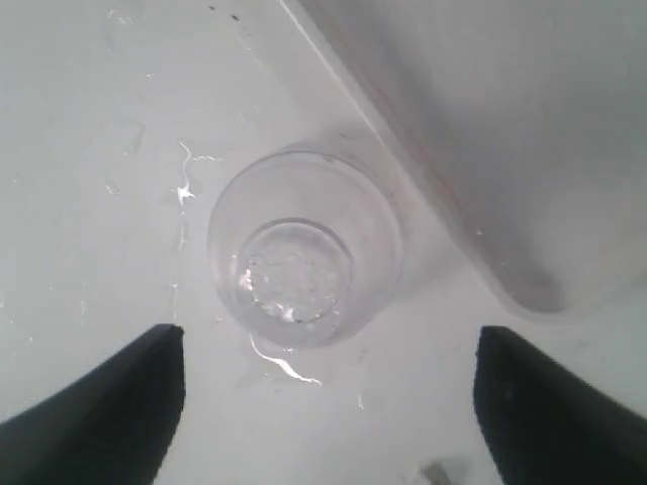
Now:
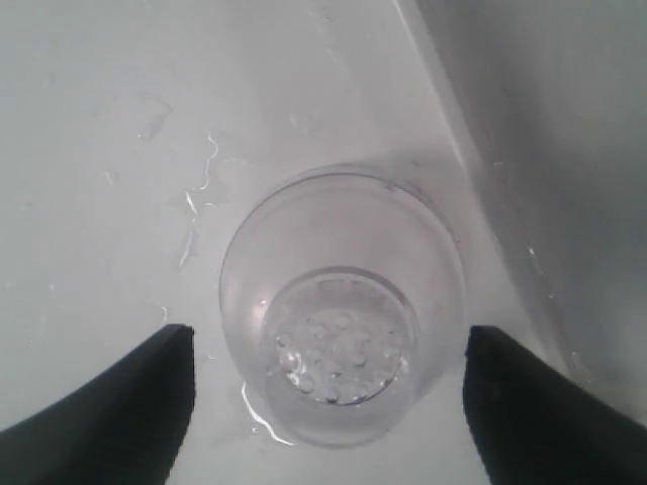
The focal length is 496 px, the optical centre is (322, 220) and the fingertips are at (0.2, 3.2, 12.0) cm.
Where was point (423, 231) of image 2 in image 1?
[358, 190]
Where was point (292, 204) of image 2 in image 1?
[252, 182]
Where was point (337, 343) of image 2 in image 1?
[291, 276]
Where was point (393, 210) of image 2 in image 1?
[332, 176]
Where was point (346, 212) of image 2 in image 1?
[294, 182]
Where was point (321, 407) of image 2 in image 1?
[292, 327]
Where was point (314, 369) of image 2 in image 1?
[280, 298]
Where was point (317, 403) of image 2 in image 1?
[289, 324]
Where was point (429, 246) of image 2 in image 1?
[364, 200]
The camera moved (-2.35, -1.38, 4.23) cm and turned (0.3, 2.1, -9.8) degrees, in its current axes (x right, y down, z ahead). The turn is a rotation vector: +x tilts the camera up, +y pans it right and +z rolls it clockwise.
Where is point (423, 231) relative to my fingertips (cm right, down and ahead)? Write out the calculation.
Match in image 1: (358, 190)
Lens distortion: small
Corrected for the turn = (358, 190) rotated by (-0.3, -2.1, 9.8) degrees = (344, 198)
Disparity in x = 344 - 423 = -79 px
Pixels from centre = 344 - 322 = 22 px
Depth = (focal length × move right - pixels from centre × move ahead) / disparity = (496 × (-2.35) - 22 × 4.23) / (-79) = (-1165.6 - 93.06) / (-79) = -1258.66 / (-79) = 15.9 cm
Right of the camera = (x - centre x) × depth / focal length = (423 - 322) × 15.9 / 496 = 3.2 cm
Down from the camera = (y - centre y) × depth / focal length = (231 - 220) × 15.9 / 496 = 0.4 cm
From the fingertips = (right, down, depth) - fingertips = (3.2, 0.4, 15.9) - (0.2, 3.2, 12.0) = (3.0, -2.8, 3.9) cm
Is that point where the fingertips would close? no
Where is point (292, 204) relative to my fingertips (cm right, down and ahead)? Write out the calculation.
Match in image 1: (252, 182)
Lens distortion: small
Corrected for the turn = (252, 182) rotated by (-0.3, -2.1, 9.8) degrees = (241, 171)
Disparity in x = 241 - 292 = -51 px
Pixels from centre = 241 - 322 = -81 px
Depth = (focal length × move right - pixels from centre × move ahead) / disparity = (496 × (-2.35) - (-81) × 4.23) / (-51) = (-1165.6 - (-342.63)) / (-51) = -822.97 / (-51) = 16.1 cm
Right of the camera = (x - centre x) × depth / focal length = (292 - 322) × 16.1 / 496 = -1.0 cm
Down from the camera = (y - centre y) × depth / focal length = (204 - 220) × 16.1 / 496 = -0.5 cm
From the fingertips = (right, down, depth) - fingertips = (-1.0, -0.5, 16.1) - (0.2, 3.2, 12.0) = (-1.2, -3.7, 4.1) cm
Is that point where the fingertips would close? no
